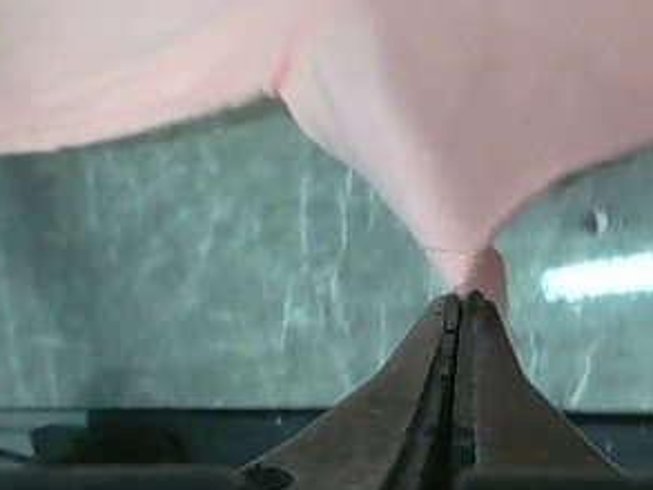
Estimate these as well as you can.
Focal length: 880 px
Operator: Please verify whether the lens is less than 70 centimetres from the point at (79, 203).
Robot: yes
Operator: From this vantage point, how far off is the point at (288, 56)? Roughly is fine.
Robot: Looks like 40 centimetres.
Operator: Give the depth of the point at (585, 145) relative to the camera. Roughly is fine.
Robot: The point at (585, 145) sits about 29 centimetres away.
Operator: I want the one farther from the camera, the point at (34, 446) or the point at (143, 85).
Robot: The point at (34, 446) lies farther out.
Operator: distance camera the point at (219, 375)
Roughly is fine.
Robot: About 52 centimetres from the camera.
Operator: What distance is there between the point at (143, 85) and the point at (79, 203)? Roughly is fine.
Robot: approx 13 centimetres
